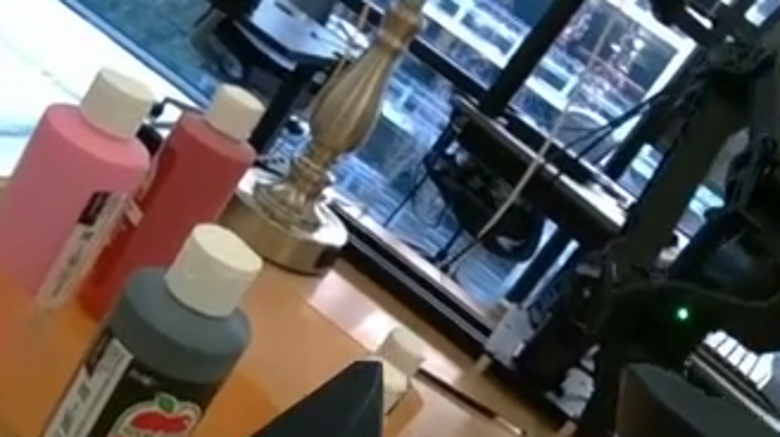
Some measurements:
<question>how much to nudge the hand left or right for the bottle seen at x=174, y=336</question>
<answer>That's 4 inches left.</answer>
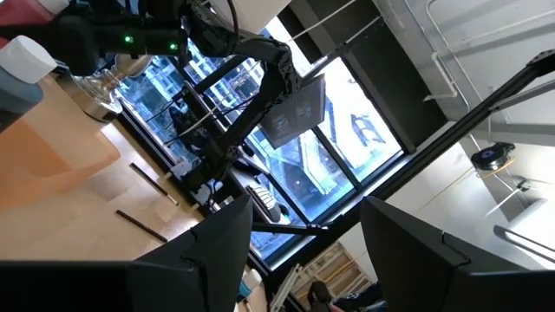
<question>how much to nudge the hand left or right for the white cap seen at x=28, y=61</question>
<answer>That's 8 inches left.</answer>
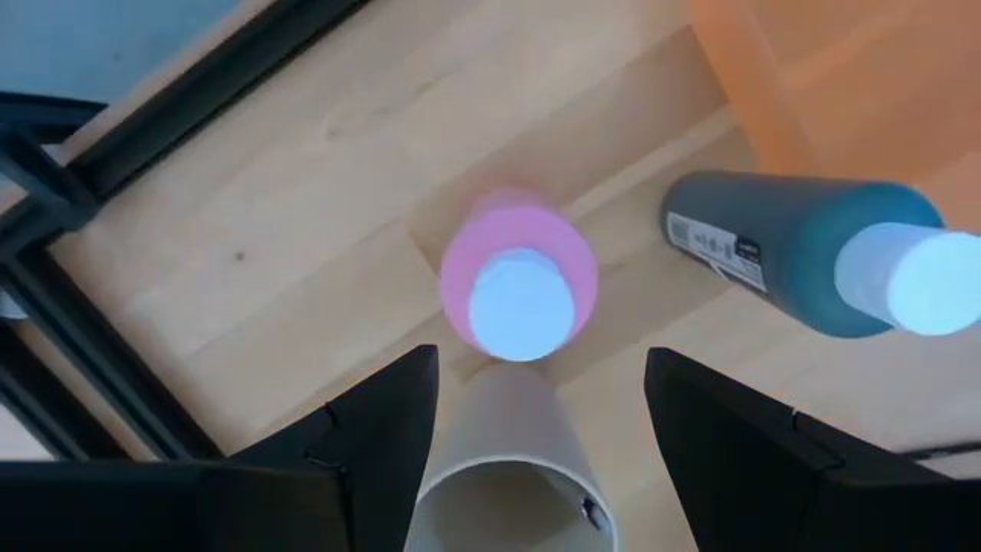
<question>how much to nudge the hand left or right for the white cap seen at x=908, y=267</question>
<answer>That's 4 inches right.</answer>
